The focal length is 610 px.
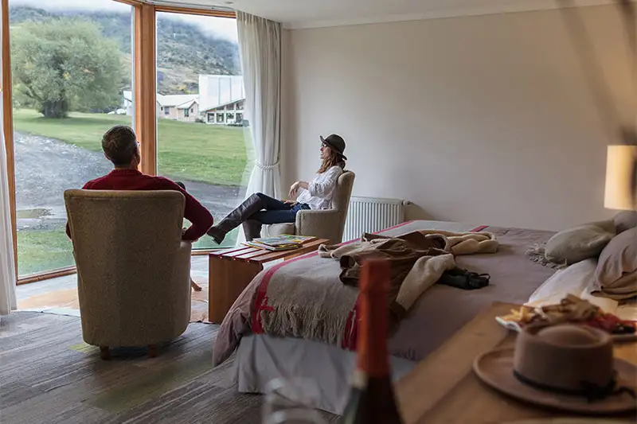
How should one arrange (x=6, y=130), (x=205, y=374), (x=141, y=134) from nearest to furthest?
1. (x=205, y=374)
2. (x=6, y=130)
3. (x=141, y=134)

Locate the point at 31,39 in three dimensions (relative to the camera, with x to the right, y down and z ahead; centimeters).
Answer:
(-217, -131, 462)

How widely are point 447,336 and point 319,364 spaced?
1.98 ft

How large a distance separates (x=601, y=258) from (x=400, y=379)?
1.66 metres

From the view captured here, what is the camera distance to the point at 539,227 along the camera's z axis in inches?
196

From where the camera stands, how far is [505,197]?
5.11 metres

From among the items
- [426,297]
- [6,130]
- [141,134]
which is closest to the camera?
[426,297]

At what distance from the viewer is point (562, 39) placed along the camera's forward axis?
4738 mm

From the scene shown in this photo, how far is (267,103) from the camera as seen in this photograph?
5.90 m

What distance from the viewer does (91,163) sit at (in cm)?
518

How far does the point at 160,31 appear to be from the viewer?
554 cm

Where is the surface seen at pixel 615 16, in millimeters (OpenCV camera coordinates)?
(2165, -1430, 4469)

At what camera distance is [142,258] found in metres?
3.01

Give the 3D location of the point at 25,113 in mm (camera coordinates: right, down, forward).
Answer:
(-2216, -748, 4637)

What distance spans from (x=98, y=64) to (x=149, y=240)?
2713 mm

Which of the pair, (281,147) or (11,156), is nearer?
(11,156)

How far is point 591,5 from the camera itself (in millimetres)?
4570

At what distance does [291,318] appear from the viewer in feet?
8.04

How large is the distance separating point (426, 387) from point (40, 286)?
4339 mm

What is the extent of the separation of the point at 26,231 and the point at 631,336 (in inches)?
183

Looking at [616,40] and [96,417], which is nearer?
[96,417]

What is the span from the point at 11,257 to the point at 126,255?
142 centimetres

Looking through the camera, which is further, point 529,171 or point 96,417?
point 529,171
